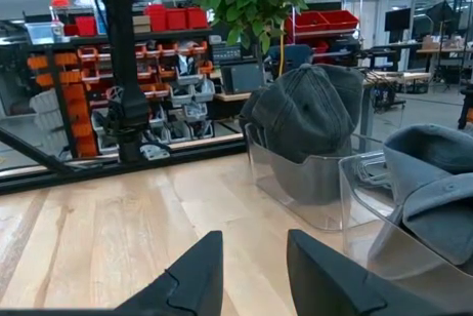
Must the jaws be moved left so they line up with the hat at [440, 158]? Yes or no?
No

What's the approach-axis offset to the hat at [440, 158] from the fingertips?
Approximately 6.6 inches

